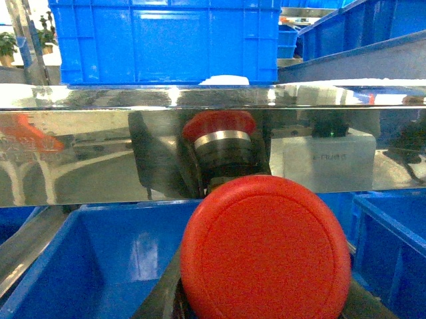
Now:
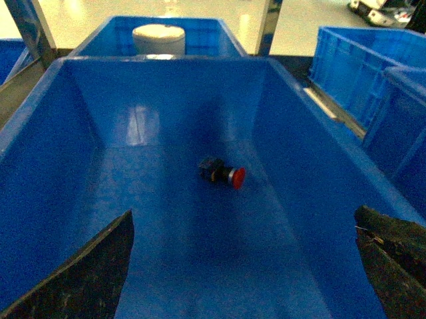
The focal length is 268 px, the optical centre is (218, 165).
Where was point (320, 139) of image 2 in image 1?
hidden
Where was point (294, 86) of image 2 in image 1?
hidden
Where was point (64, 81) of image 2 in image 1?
[76, 230]
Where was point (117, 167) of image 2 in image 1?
[113, 307]
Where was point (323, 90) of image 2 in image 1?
hidden
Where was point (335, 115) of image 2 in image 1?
hidden
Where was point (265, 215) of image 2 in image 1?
out of view
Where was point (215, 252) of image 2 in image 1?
out of view
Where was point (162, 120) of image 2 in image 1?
[159, 256]
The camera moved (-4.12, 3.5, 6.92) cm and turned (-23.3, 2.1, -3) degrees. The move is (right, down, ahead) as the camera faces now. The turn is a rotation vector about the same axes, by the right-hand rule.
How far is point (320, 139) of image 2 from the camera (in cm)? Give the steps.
Same point in image 1: hidden, so can't triangulate
Estimated depth: about 32.0 cm
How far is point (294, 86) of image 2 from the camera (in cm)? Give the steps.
Same point in image 1: hidden, so can't triangulate
Estimated depth: about 39.7 cm
